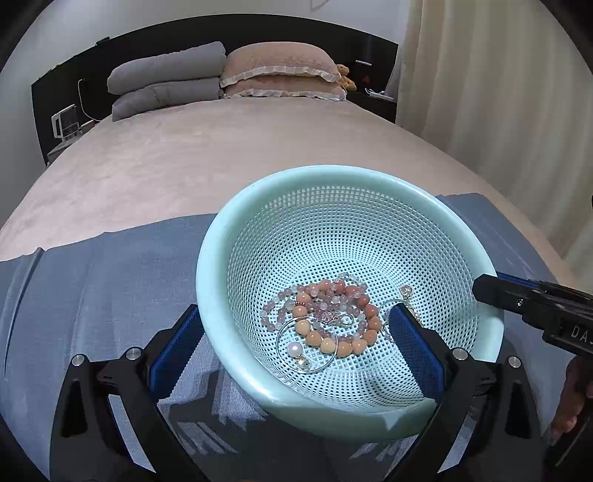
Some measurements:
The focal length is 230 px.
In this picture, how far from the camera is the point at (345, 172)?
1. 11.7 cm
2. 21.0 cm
2
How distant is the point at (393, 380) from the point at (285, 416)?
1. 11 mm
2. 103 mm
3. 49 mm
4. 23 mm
2
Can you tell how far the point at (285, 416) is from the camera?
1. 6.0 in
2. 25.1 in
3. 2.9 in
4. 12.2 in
3
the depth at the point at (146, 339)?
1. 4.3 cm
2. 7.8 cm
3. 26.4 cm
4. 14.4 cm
4
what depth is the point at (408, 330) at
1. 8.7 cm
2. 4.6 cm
1
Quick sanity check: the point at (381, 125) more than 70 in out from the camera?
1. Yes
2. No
2
